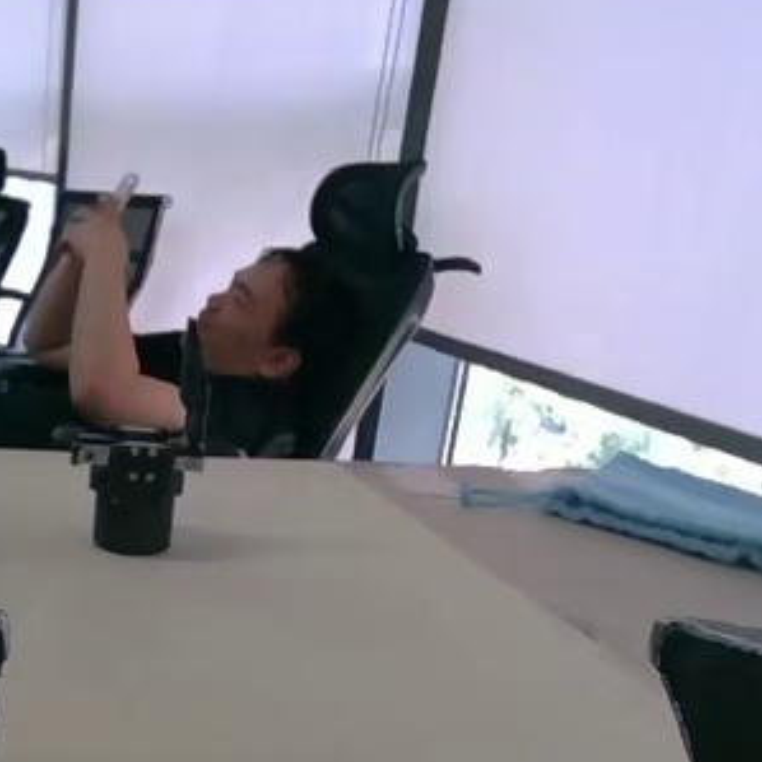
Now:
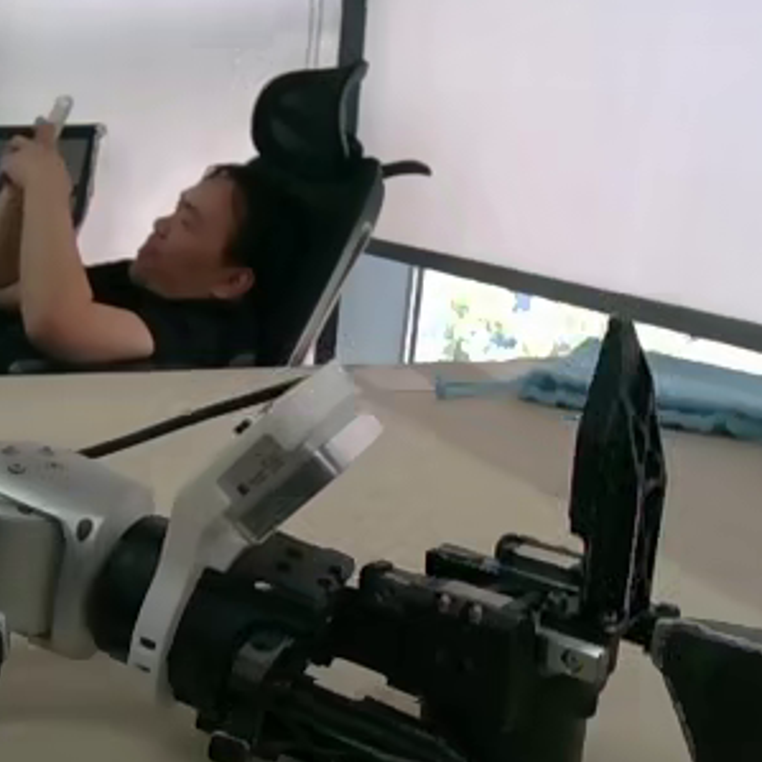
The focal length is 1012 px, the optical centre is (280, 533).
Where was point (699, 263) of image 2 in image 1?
[741, 384]
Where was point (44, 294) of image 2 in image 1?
[92, 361]
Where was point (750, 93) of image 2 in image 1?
out of view
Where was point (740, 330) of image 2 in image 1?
out of view
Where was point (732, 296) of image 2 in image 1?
out of view
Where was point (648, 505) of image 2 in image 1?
moved
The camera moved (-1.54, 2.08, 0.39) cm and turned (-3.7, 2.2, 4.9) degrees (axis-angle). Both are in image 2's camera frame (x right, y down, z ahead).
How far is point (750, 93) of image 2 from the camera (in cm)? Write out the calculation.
Same point in image 1: out of view, so can't triangulate
Depth by eye ≈ 105.6 cm
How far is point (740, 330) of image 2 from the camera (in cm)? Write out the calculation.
Same point in image 1: out of view, so can't triangulate
Depth by eye ≈ 104.8 cm
